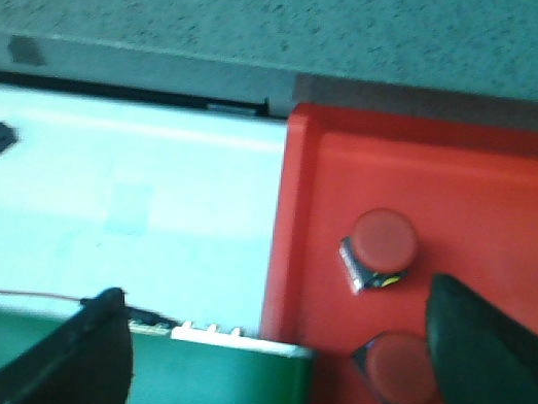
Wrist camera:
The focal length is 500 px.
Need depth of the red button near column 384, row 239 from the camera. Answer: 28.2 centimetres
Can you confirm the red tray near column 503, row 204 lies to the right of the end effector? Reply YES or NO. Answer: YES
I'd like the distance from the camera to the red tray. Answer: 36.3 centimetres
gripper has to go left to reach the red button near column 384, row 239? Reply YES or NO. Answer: NO
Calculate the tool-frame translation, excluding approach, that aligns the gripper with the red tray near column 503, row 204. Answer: right by 16.4 centimetres / down by 7.1 centimetres
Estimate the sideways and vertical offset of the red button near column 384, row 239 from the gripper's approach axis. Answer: right by 6.0 centimetres / down by 5.8 centimetres
